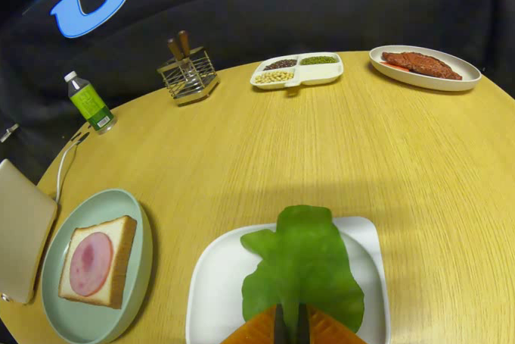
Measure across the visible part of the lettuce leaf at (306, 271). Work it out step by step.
Physical span ≈ 7.5 cm
Endpoints: (243, 281), (349, 265)
Span in the image = √((349 - 243)² + (281 - 265)²) = 107 px
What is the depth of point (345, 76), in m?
0.366
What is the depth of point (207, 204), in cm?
23.6
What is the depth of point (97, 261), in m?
0.181
